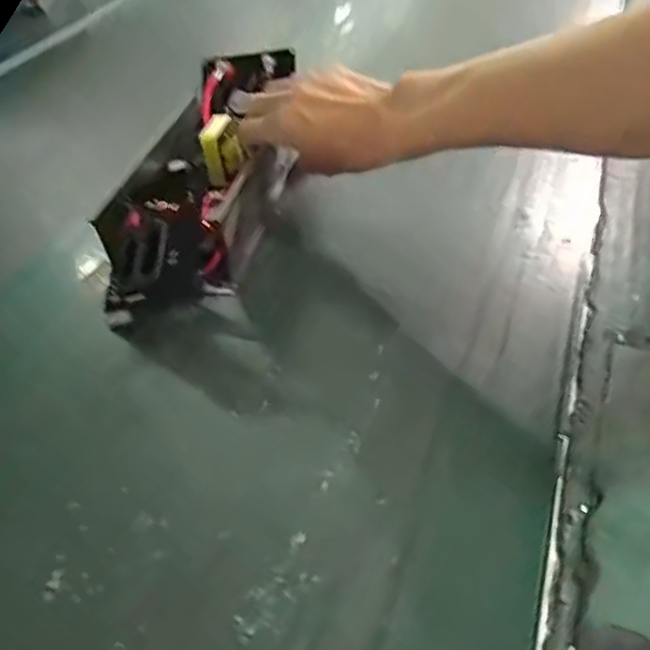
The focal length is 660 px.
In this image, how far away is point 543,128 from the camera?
351mm

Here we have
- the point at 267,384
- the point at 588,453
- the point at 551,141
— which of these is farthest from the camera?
the point at 267,384

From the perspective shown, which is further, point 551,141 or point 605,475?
point 551,141

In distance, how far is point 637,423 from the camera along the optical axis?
13.14 inches

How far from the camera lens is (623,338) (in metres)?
0.380

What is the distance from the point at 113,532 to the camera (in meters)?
0.332

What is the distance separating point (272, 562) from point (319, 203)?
34.0cm

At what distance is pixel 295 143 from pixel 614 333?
24.6 cm

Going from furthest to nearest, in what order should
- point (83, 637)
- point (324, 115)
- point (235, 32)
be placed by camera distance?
point (235, 32) → point (324, 115) → point (83, 637)

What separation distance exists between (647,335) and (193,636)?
0.291 meters

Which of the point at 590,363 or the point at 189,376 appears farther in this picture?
the point at 189,376

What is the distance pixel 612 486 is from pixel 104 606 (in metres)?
0.240

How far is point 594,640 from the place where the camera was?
0.257 m

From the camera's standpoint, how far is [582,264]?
44.1 cm

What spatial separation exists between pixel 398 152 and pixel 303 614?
0.294 metres

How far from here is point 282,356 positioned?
41.8 cm

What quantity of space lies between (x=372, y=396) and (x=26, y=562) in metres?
0.200

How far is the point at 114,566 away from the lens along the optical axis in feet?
1.038

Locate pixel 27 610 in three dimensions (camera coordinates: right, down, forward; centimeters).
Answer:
(-13.8, 13.3, 30.4)

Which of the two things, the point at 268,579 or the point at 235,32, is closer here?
the point at 268,579

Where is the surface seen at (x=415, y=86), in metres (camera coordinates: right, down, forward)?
(0.056, -0.147, 0.410)

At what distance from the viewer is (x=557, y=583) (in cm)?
27.8

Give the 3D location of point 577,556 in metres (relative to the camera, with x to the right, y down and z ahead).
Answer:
(0.109, 0.100, 0.284)
